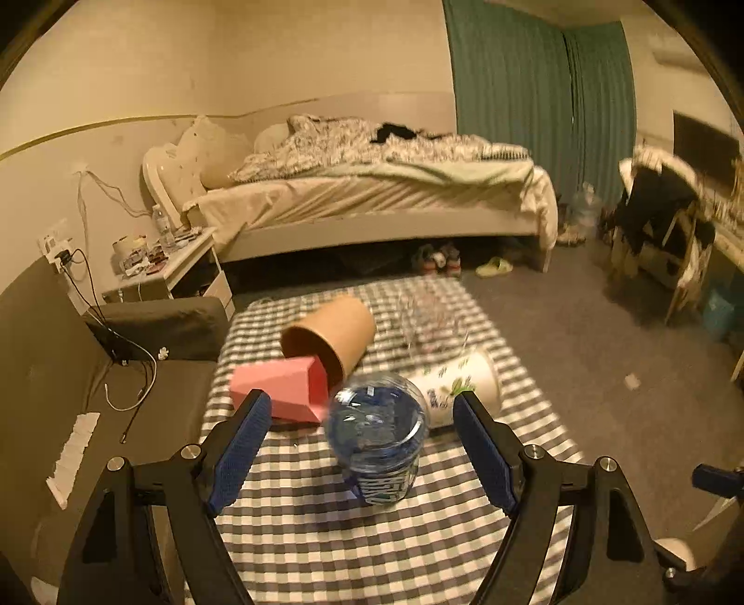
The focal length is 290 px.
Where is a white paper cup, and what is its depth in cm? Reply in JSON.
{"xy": [440, 383], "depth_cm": 24.6}
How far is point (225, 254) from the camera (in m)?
1.333
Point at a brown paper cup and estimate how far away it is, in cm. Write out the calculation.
Position in the image: (339, 330)
Endpoints: (305, 316), (361, 356)
Span in pixels = sqrt((361 - 305)^2 + (356 - 316)^2) = 69 px
Real span ≈ 7.5 cm
Distance = focal length * real span / span in pixels = 290 * 7.5 / 69 = 31.5 cm
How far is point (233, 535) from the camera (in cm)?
18.5
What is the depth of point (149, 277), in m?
0.805
